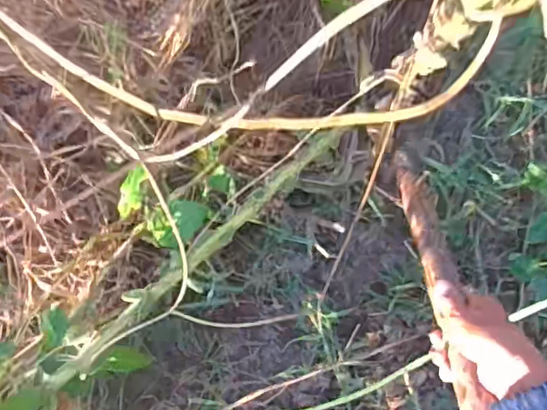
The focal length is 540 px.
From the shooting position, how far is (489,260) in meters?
1.067

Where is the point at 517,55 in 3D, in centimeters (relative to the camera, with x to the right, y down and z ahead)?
(44.9, -26.2, 110.5)

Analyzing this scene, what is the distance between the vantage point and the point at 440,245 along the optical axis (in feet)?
1.880

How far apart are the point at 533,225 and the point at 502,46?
1.126 ft

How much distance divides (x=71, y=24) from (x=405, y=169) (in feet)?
1.844

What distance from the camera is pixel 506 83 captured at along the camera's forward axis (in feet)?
3.656

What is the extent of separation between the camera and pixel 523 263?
3.428ft

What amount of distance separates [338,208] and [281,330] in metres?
0.257

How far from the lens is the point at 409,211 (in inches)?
24.66

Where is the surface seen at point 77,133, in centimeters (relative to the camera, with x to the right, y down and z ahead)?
(-31.0, -10.4, 86.8)

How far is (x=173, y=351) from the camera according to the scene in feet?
3.370

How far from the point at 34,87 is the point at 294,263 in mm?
548

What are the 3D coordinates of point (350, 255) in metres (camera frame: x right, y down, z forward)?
(0.149, 0.108, 1.073)

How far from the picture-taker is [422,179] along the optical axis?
2.080 feet

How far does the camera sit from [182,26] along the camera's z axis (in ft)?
2.870

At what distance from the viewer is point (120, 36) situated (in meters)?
0.854
